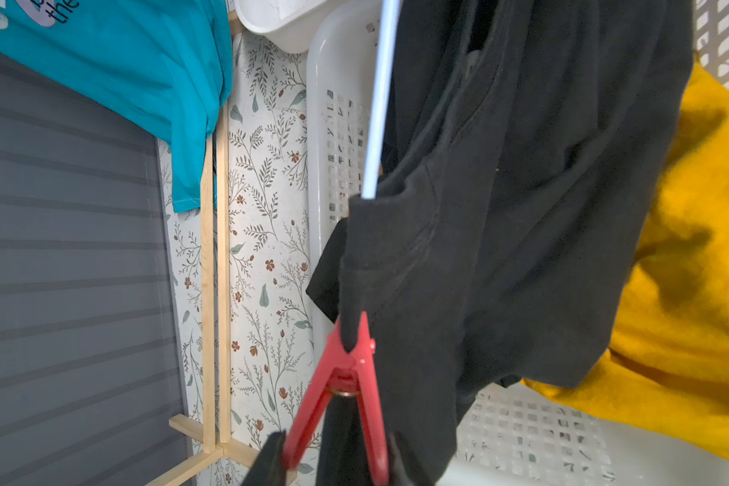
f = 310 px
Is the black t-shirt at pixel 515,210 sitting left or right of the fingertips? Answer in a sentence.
To grasp the black t-shirt at pixel 515,210, the jaws have to slide right.
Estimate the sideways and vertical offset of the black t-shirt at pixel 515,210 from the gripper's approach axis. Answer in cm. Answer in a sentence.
The in-plane displacement from the gripper axis to the black t-shirt at pixel 515,210 amounts to 10.5 cm right and 3.6 cm up.
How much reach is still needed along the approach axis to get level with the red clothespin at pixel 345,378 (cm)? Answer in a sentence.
In the pointing direction, the distance still to close between the jaws and the red clothespin at pixel 345,378 is 0.8 cm.
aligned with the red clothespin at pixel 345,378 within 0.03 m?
yep
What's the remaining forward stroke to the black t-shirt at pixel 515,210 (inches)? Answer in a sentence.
Only counting the approach direction, the black t-shirt at pixel 515,210 is forward of the fingertip plane by 4.5 in.
